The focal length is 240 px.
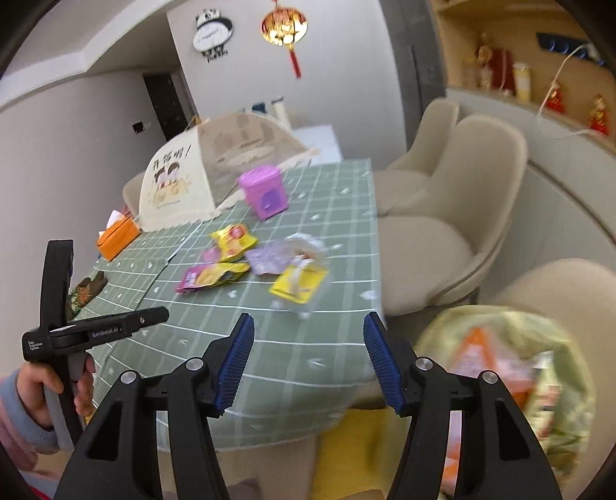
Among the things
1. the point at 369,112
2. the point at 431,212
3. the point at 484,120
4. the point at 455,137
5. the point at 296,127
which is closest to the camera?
the point at 484,120

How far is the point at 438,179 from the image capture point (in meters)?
0.806

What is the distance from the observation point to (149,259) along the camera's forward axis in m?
0.498

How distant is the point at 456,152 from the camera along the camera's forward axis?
672mm

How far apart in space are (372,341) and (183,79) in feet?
15.906

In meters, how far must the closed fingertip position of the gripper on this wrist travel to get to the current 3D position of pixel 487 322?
0.164

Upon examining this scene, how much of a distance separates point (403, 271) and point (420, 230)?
0.227 metres

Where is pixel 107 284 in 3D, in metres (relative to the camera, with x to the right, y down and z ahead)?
(-0.556, 0.069, 0.480)

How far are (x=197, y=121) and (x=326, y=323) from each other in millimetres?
847

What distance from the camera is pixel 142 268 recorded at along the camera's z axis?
477 millimetres

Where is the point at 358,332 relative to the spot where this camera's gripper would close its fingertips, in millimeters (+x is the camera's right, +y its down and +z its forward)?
(54, 44, 122)

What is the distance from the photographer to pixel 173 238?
0.547 m

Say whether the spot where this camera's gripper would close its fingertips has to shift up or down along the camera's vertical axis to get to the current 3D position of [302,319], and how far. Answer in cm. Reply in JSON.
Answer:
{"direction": "down", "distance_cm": 3.7}

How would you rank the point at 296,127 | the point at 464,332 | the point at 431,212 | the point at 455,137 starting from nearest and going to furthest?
the point at 464,332, the point at 455,137, the point at 431,212, the point at 296,127

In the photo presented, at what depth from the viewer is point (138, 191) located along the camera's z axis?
3.990ft

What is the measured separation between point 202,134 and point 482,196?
899mm

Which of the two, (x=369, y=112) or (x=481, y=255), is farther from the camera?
(x=369, y=112)

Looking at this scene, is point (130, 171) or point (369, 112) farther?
point (130, 171)

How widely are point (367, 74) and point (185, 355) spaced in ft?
7.074

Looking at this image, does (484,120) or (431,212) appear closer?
(484,120)

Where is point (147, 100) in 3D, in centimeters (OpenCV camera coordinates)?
(-232.6, -229.5, 226.6)

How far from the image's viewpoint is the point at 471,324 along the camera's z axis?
163mm

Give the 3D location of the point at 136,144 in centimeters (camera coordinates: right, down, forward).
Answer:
(-221.0, -147.0, 220.1)

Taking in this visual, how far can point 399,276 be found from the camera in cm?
72.8

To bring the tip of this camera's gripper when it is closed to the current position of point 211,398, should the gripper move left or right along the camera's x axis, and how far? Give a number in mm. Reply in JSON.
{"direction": "left", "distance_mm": 32}

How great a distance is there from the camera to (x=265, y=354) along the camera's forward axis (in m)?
0.257

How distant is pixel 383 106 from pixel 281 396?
2.159 metres
